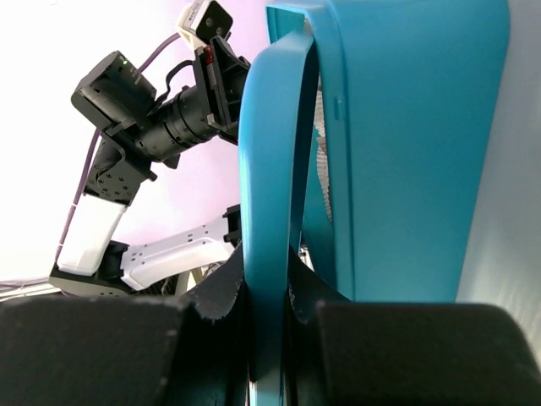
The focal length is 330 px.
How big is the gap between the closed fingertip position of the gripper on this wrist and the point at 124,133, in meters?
0.280

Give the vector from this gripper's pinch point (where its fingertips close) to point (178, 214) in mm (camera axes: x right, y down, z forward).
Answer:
(-240, 13, 714)

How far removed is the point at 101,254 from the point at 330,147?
47.5 centimetres

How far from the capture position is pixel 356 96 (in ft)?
0.324

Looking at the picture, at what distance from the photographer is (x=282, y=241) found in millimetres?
84

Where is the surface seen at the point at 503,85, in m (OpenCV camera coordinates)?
(0.072, -0.037, 0.102)

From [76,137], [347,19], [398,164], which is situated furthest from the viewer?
[76,137]

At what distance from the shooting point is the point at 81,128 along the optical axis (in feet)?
2.412

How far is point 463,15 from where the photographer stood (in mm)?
93

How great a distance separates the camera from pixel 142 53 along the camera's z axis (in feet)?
2.208

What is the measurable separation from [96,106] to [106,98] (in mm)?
20

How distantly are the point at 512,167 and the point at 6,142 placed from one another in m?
0.928

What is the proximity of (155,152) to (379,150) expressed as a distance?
1.024 ft

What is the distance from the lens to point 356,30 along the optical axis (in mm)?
92

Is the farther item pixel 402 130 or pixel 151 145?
pixel 151 145

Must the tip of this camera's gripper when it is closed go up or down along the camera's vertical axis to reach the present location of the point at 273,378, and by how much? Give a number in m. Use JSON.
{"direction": "down", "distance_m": 0.035}

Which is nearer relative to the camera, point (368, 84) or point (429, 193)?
point (368, 84)

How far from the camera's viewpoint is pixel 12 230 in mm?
849

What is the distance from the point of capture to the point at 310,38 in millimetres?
98

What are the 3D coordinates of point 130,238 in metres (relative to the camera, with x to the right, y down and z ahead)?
(-0.375, 0.094, 0.877)

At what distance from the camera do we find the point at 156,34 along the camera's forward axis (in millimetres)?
658

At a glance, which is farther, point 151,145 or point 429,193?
point 151,145

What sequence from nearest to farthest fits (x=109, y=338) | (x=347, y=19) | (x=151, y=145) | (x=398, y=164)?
(x=109, y=338)
(x=347, y=19)
(x=398, y=164)
(x=151, y=145)

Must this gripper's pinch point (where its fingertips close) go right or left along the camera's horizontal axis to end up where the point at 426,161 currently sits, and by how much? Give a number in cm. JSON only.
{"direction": "right", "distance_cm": 5.6}

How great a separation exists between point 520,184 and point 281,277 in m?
0.083

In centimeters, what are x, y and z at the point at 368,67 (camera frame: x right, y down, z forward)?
(2.8, -3.9, 9.5)

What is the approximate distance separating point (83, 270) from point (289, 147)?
524 millimetres
